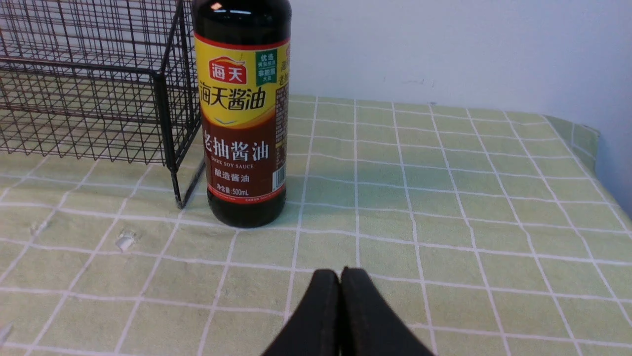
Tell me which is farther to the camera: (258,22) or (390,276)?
(390,276)

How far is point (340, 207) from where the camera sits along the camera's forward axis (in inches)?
16.31

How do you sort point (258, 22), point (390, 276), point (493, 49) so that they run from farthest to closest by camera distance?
1. point (493, 49)
2. point (390, 276)
3. point (258, 22)

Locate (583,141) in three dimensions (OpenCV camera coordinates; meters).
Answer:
(0.334, -0.058, 0.583)

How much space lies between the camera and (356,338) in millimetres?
82

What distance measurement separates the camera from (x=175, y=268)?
34.0 centimetres

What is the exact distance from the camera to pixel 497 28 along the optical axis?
540 millimetres

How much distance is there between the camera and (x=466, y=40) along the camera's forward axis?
55.1cm

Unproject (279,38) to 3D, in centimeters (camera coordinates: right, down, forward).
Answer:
(-2.9, -9.5, 28.8)

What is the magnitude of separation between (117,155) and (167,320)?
8.97 inches

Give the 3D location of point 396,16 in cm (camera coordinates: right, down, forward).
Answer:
(8.4, -20.2, 53.6)

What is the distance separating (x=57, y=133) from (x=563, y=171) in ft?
1.82

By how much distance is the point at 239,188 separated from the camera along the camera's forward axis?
0.35m

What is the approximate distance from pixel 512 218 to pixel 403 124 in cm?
19.4

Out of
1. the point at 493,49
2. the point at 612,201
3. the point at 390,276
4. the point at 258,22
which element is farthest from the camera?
the point at 493,49

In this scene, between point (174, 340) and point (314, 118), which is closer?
point (174, 340)

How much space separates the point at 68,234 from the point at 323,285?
0.33 metres

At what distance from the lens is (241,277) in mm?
336

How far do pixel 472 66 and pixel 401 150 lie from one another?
0.16 m

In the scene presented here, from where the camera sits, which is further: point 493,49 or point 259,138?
point 493,49

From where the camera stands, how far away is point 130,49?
553 mm

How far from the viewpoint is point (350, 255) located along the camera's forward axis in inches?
14.25

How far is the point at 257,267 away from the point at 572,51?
47.0 centimetres
